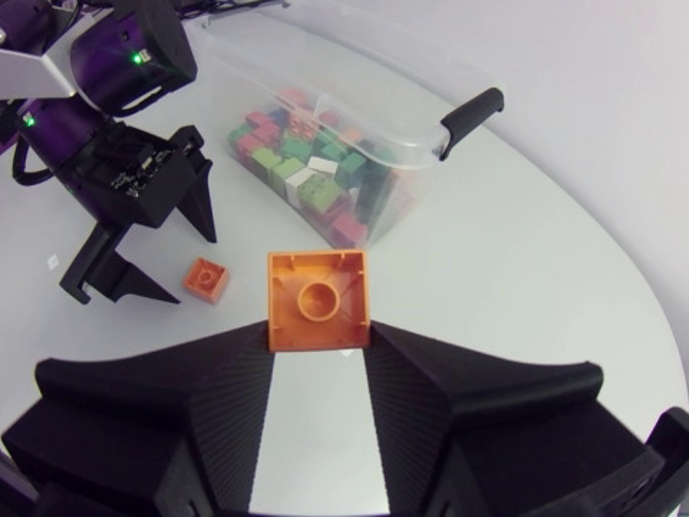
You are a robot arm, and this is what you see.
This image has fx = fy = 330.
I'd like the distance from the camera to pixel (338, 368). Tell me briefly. Pixel (338, 368) appears at a camera distance of 277 mm.
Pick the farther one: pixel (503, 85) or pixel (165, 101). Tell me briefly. Given pixel (503, 85) and pixel (165, 101), the farther one from the lens is pixel (165, 101).
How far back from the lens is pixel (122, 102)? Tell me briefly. Pixel (122, 102) appears at a camera distance of 133 mm.
